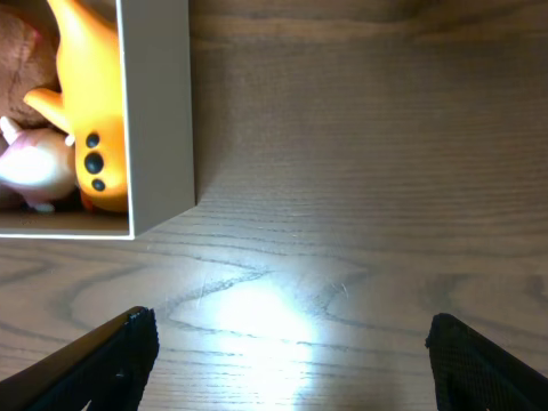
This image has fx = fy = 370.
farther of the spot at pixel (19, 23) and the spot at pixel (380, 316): The spot at pixel (380, 316).
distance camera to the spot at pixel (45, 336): 0.354 meters.
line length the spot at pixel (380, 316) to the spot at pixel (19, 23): 0.330 meters.
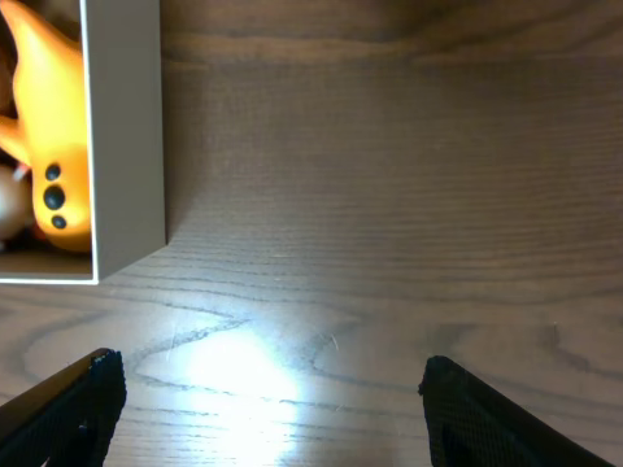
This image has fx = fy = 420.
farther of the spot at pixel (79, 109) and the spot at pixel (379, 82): The spot at pixel (379, 82).
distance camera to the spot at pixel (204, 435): 0.325 meters.
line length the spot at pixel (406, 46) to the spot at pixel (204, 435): 0.323 meters.
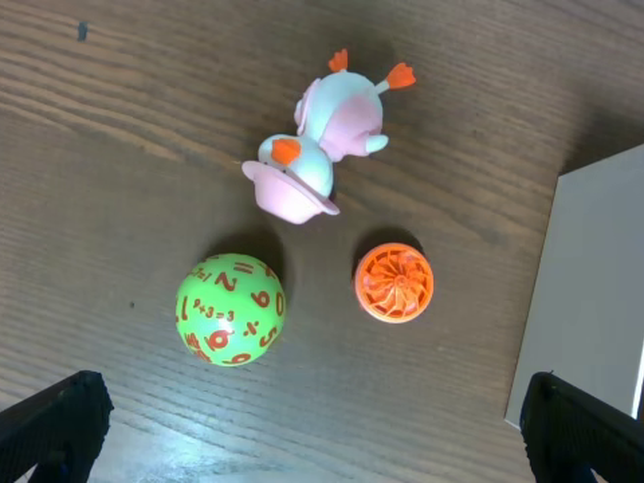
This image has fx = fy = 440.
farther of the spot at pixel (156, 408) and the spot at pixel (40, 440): The spot at pixel (156, 408).
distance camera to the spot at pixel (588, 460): 0.070 meters.
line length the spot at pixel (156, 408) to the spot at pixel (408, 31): 0.324 meters.
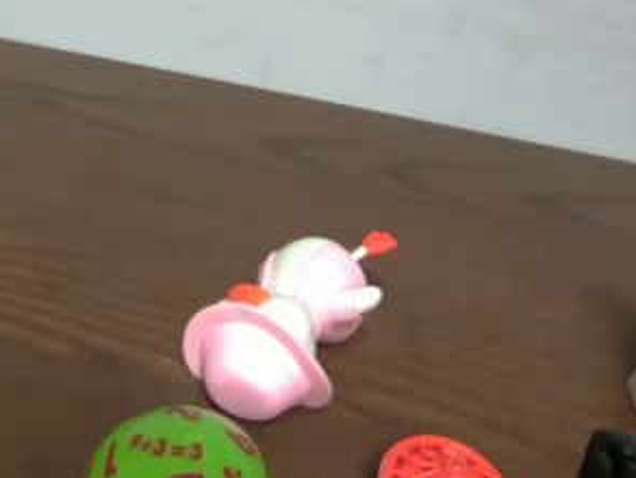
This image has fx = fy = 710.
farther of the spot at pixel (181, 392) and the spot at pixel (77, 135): The spot at pixel (77, 135).
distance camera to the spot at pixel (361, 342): 0.374 meters.
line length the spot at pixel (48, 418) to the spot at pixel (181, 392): 0.059 meters.
